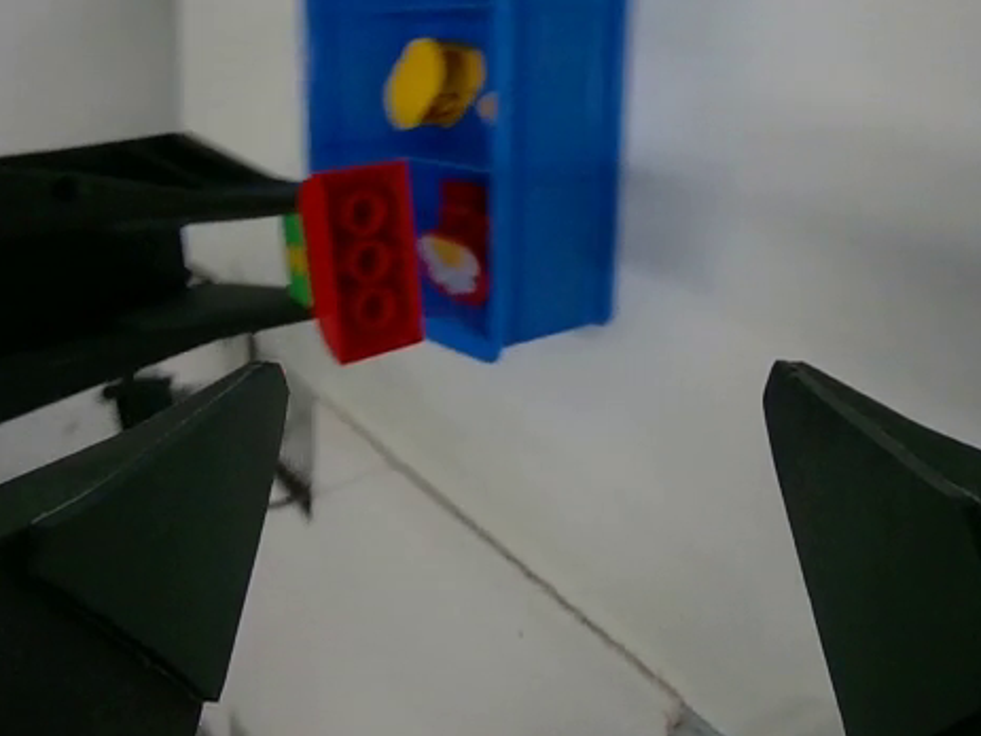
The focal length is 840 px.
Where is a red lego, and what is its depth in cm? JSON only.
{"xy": [357, 208], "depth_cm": 27.0}
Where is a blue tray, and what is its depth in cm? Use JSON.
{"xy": [549, 28], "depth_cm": 39.6}
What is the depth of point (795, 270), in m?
0.38
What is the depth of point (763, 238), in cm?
38.5
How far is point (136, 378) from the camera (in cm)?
70.8
